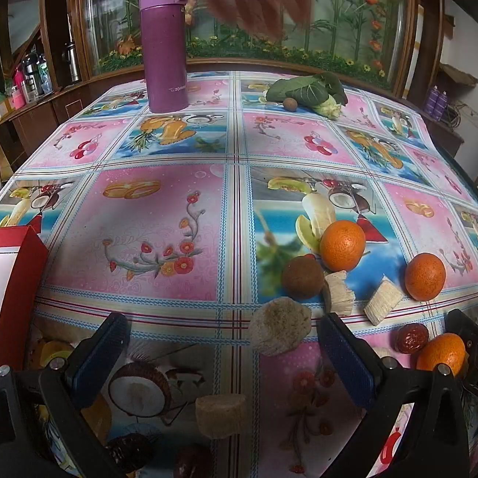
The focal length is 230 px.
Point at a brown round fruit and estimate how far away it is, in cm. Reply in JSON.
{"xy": [302, 277], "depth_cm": 10.8}
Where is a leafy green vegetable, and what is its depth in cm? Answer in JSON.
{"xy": [311, 92], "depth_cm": 27.7}
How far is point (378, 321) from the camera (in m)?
0.10
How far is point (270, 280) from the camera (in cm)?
12.9
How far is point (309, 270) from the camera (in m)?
0.11
